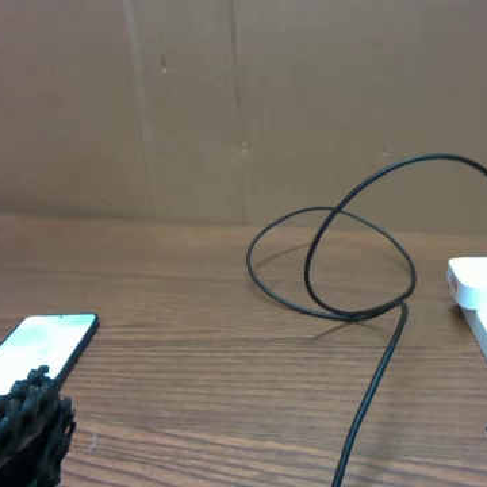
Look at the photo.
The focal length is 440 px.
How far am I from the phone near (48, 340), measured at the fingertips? Close to 38.0 centimeters.
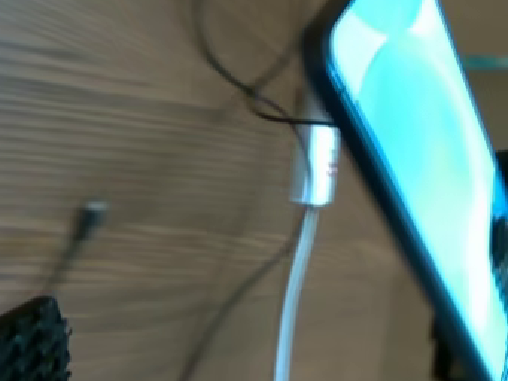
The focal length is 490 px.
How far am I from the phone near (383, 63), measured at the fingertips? Close to 6.1 centimeters.
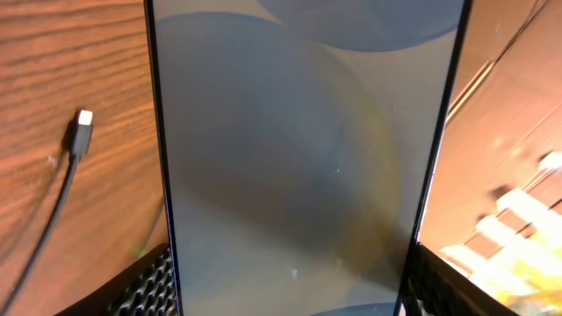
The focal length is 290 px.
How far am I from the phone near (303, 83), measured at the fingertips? Close to 5.7 centimeters.
